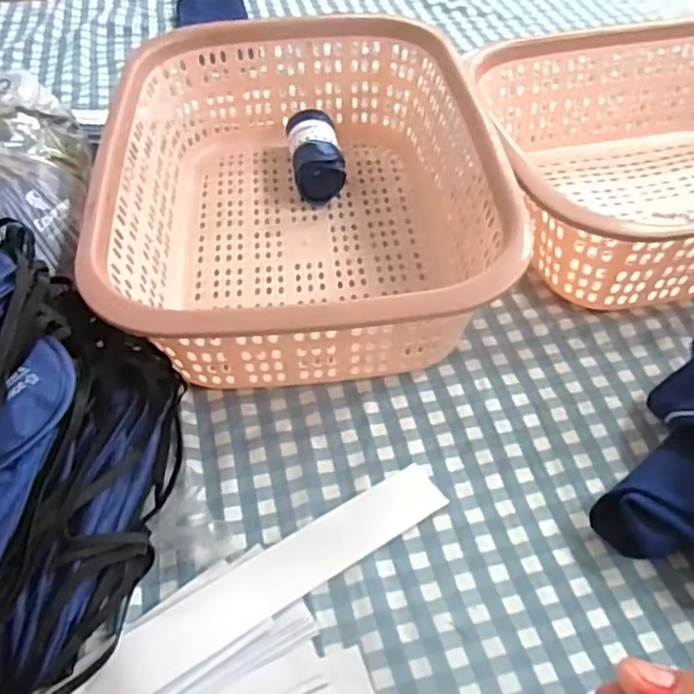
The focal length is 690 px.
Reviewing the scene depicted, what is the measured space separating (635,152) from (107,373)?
534 mm

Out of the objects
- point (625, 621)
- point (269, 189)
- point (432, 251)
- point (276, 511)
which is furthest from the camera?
point (269, 189)

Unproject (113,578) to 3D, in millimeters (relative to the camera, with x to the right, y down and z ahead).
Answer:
(-120, 119, 351)

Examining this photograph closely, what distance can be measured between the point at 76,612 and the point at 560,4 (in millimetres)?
906

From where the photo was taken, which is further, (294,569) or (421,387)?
(421,387)

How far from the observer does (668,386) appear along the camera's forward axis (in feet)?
1.470

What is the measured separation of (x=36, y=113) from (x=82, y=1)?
483mm

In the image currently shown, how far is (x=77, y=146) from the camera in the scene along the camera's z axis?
0.534 meters

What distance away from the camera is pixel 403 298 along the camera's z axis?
0.383 metres

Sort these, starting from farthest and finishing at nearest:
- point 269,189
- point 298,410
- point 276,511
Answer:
point 269,189 → point 298,410 → point 276,511

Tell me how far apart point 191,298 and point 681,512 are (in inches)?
14.19

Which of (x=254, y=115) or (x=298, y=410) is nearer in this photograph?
(x=298, y=410)

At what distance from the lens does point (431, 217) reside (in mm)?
586

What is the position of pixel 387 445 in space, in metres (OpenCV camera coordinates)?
(0.026, 0.064, 0.443)

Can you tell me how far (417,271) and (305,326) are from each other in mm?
181

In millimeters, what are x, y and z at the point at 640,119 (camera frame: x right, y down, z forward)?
(286, -222, 667)

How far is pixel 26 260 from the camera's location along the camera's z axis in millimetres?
381

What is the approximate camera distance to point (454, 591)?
38.0cm

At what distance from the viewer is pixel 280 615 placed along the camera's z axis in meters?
0.367

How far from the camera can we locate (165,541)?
391mm

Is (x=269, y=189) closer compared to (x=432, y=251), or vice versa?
(x=432, y=251)

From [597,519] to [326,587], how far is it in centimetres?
15.9

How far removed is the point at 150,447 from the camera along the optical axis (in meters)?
0.391
